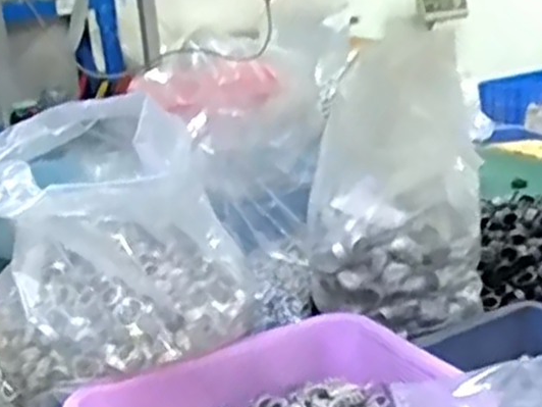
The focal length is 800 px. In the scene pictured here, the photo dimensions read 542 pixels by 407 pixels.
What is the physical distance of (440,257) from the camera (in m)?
0.809

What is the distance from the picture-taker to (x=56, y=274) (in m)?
0.761

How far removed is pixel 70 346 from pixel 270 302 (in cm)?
28.2

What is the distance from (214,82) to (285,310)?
749 mm

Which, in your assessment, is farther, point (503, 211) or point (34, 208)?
point (503, 211)

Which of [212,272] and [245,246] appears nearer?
[212,272]

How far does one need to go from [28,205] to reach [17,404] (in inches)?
7.56

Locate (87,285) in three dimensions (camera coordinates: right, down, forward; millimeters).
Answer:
(-169, 75, 730)

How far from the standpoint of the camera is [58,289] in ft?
2.394

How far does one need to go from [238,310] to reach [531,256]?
42.2cm

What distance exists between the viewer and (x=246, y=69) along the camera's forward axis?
1.564 m

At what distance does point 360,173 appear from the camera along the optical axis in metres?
0.864

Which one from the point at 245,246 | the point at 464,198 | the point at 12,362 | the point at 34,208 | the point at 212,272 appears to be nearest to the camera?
the point at 34,208

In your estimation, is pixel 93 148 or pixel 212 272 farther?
pixel 93 148

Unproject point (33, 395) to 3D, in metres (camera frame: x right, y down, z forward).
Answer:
(-0.203, 0.164, 0.673)

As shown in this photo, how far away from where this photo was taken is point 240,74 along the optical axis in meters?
1.559

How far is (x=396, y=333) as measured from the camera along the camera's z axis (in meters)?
0.795

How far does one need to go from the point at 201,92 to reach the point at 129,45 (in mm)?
1390

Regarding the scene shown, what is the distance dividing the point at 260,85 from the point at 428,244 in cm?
84.0

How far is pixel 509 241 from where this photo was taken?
1.011 metres

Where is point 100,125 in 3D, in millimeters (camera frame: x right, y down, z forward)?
(-181, -82, 848)

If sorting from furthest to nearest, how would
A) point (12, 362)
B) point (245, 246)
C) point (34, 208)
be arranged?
1. point (245, 246)
2. point (12, 362)
3. point (34, 208)

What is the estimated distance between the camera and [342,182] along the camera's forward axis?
86.9 cm
